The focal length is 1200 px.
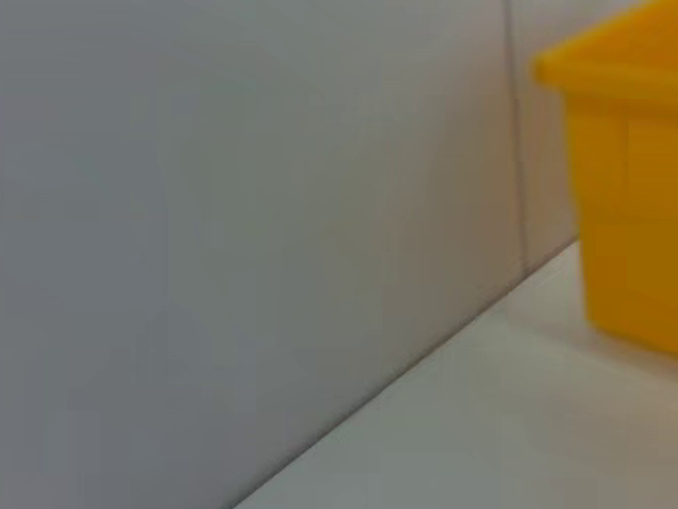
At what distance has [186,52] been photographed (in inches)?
14.48

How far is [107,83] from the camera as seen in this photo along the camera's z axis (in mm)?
347

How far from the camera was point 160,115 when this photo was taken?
365 millimetres

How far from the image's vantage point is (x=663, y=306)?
1.520 feet

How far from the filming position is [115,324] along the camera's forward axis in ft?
1.212

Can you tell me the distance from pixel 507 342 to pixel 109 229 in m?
0.204

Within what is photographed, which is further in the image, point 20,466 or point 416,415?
point 416,415

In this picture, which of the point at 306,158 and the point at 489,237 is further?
the point at 489,237

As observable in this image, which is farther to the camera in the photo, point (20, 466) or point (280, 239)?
point (280, 239)

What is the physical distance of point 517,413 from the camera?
45.9 cm

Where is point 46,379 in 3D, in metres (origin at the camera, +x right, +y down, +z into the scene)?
(-0.087, 0.037, 0.354)

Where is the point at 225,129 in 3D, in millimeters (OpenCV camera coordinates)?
(-37, -41, 387)

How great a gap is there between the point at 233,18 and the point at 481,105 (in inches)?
5.82

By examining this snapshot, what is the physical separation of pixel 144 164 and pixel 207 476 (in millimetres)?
117

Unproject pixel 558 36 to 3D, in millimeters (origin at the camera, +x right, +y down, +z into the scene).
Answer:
(95, -95, 527)

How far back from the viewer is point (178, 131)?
372 millimetres

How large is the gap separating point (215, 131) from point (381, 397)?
0.478ft

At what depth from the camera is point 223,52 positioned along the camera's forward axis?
379 millimetres

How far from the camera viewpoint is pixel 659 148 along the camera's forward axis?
16.82 inches

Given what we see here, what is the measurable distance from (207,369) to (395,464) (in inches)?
3.22

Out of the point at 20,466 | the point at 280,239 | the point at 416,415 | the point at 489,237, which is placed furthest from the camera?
the point at 489,237

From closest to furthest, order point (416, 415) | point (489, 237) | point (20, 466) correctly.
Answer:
point (20, 466), point (416, 415), point (489, 237)
